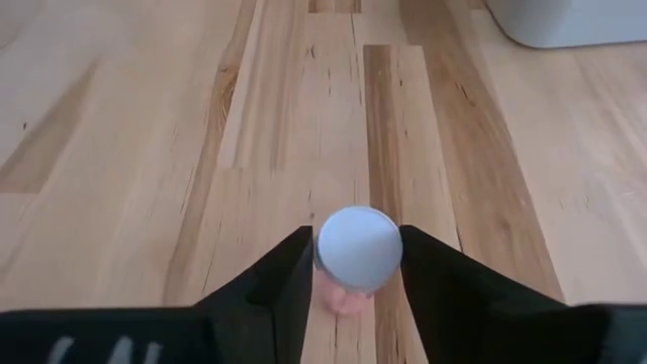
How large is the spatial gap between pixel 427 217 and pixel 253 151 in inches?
4.11

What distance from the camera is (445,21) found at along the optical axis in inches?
10.06

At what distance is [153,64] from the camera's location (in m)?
0.231

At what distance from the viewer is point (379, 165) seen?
18.6 cm

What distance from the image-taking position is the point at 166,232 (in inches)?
6.52

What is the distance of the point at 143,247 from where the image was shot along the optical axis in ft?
0.530

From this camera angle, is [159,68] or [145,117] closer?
[145,117]

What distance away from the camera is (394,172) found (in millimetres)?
183

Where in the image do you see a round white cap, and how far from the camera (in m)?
(360,249), 0.098 m

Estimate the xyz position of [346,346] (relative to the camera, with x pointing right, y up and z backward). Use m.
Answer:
(0.007, -0.069, -0.139)

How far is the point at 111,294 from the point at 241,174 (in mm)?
83

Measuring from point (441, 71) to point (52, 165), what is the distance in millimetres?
250

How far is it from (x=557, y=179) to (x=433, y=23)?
0.492 feet

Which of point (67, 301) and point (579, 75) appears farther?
point (579, 75)

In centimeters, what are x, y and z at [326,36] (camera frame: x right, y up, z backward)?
(-0.3, 11.0, -24.6)

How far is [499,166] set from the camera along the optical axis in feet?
0.609

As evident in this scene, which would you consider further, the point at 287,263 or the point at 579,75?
the point at 579,75

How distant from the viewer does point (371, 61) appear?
9.12 inches
